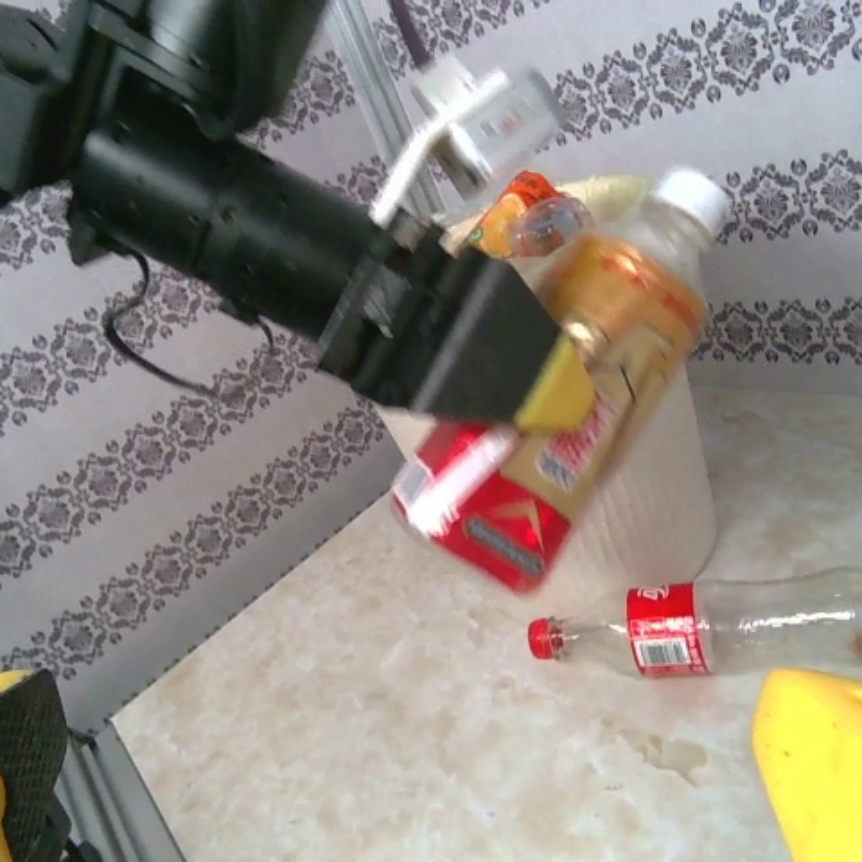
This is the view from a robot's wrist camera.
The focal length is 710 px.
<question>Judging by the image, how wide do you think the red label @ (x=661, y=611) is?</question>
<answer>approximately 4.5 centimeters</answer>
